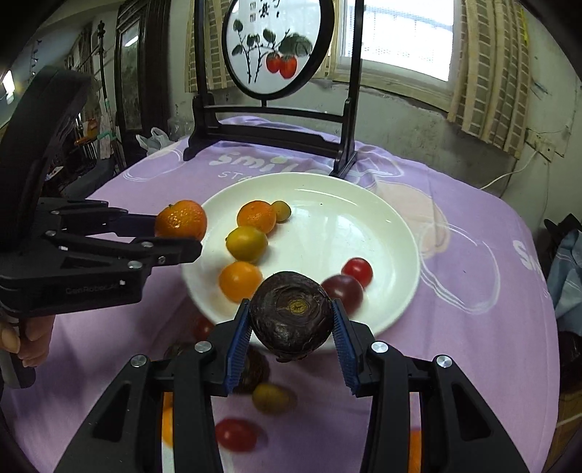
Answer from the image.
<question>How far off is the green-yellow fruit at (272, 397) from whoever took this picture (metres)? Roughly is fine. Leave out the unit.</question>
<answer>0.13</answer>
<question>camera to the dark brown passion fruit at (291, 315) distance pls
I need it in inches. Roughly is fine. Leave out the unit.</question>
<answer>4</answer>
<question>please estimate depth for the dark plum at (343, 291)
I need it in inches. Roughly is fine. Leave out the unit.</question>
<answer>7</answer>
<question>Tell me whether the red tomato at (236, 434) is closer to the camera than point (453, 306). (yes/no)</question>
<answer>yes</answer>
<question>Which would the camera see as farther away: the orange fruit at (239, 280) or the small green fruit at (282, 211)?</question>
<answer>small green fruit</answer>
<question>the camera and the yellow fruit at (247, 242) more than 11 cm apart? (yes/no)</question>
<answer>yes</answer>
